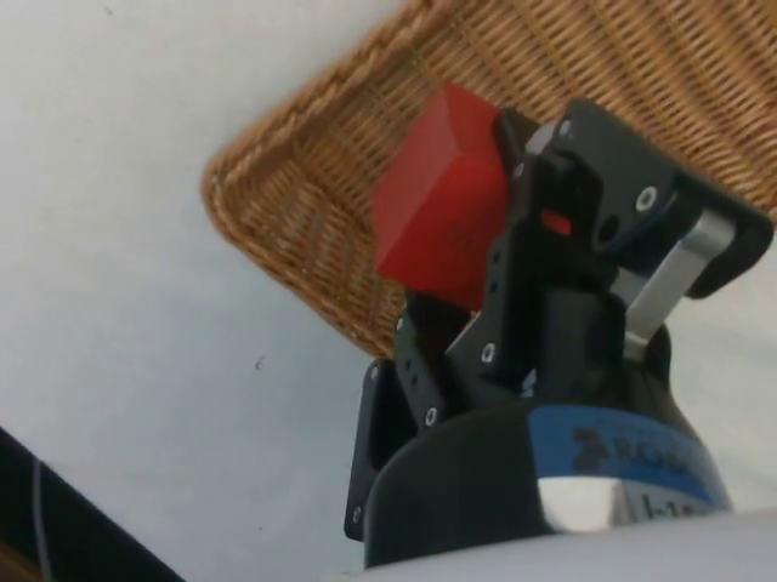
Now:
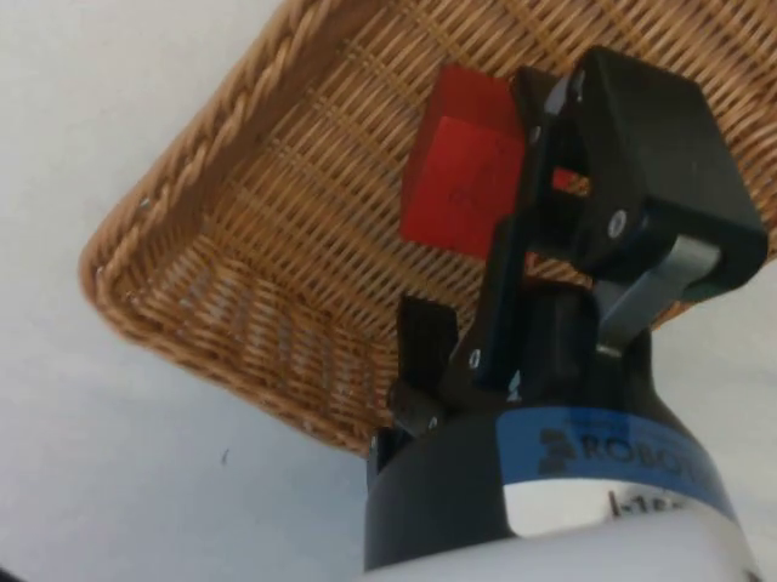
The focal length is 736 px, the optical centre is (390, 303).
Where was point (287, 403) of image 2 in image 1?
[343, 312]
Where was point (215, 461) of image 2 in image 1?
[248, 363]
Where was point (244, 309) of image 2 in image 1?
[316, 228]
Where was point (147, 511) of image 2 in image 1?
[176, 401]
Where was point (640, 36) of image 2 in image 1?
[688, 46]
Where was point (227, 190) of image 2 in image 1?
[322, 125]
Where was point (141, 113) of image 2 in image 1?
[258, 47]
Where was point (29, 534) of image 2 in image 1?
[61, 410]
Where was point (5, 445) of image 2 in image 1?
[60, 325]
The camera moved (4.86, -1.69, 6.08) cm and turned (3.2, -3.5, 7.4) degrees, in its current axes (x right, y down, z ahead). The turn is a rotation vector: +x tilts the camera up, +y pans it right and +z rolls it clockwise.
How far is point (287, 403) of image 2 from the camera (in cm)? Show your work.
Same point in image 1: (343, 312)
Lens distortion: small
With the camera's turn undone = (343, 312) rotated by (-3.2, 3.5, -7.4) degrees = (392, 356)
Disparity in x = 392 - 287 = 105 px
Pixels from centre = 392 - 390 = 2 px
Depth = (focal length × move right - pixels from centre × move ahead) / disparity = (736 × 4.86 - 2 × 6.08) / 105 = (3576.96 - 12.16) / 105 = 3564.8 / 105 = 34.0 cm
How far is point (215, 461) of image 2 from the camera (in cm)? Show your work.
Same point in image 1: (248, 363)
Lens distortion: small
With the camera's turn undone = (248, 363) rotated by (-3.2, 3.5, -7.4) degrees = (305, 419)
Disparity in x = 305 - 215 = 90 px
Pixels from centre = 305 - 390 = -85 px
Depth = (focal length × move right - pixels from centre × move ahead) / disparity = (736 × 4.86 - (-85) × 6.08) / 90 = (3576.96 - (-516.8)) / 90 = 4093.76 / 90 = 45.5 cm
